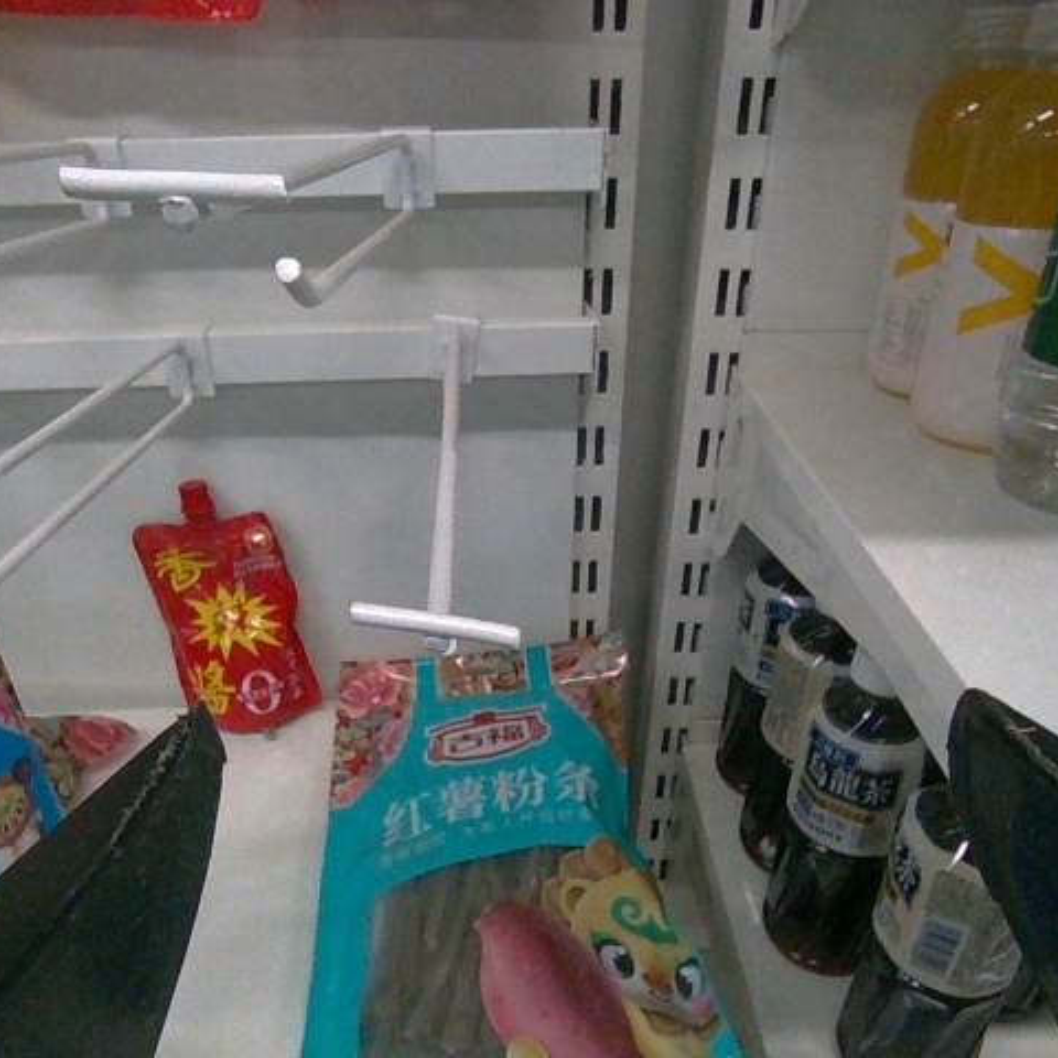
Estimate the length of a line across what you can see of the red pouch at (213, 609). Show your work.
Actual span ~ 8.6 cm
Endpoints: (167, 625), (293, 583)
Span in the image = sqrt((293 - 167)**2 + (625 - 583)**2) = 133 px
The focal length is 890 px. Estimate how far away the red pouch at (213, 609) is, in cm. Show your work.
Depth = focal length * actual span / span in the image = 890 * 8.6 / 133 = 57.5 cm
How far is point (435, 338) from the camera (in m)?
0.481
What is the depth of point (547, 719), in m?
0.550
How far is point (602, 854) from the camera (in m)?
0.456
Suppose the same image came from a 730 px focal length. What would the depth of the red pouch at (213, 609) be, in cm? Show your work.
Depth = focal length * actual span / span in the image = 730 * 8.6 / 133 = 47.2 cm
